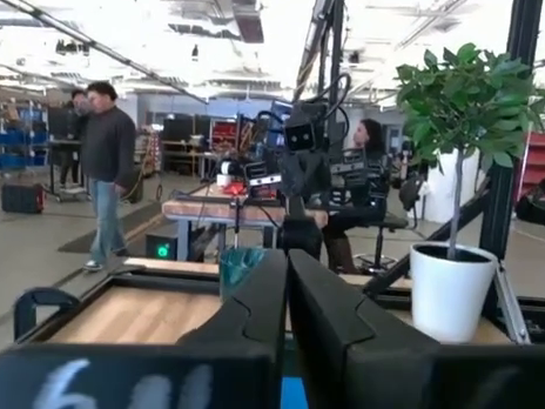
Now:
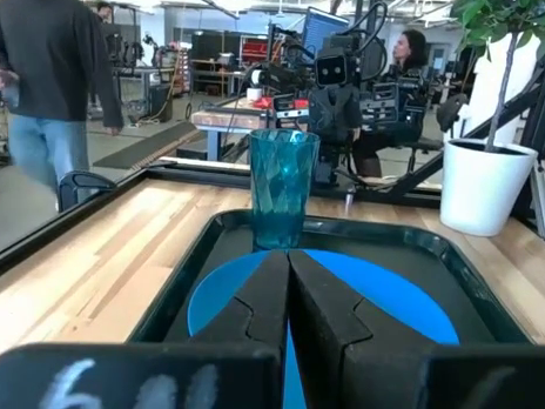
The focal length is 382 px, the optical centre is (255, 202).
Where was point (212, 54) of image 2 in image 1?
[183, 136]
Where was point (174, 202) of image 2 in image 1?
[141, 317]
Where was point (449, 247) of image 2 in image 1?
hidden
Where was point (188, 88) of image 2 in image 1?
[159, 168]
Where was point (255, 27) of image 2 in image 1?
[224, 111]
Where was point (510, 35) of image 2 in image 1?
[456, 150]
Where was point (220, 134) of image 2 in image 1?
[190, 222]
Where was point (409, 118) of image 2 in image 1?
[373, 203]
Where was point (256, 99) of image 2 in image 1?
[226, 185]
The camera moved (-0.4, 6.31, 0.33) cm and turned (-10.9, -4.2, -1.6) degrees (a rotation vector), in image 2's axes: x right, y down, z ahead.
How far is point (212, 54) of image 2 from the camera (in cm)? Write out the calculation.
Same point in image 1: (183, 136)
Lens distortion: small
Corrected for the turn = (183, 136) rotated by (10.9, 4.2, 1.6) degrees = (212, 57)
Shift in y = 57 - 54 = 3 px, too small to triangulate
Depth by eye ≈ 493.5 cm
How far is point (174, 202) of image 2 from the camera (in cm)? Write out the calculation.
Same point in image 1: (141, 317)
Lens distortion: small
Corrected for the turn = (141, 317) rotated by (10.9, 4.2, 1.6) degrees = (173, 237)
Shift in y = 237 - 202 = 35 px
Pixels from centre = 237 - 202 = 35 px
Depth = (focal length · move down - pixels from centre · move ahead) / shift = (382 · 6.31 - 35 · 0.33) / 35 = (2410.42 - 11.55) / 35 = 2398.87 / 35 = 68.5 cm
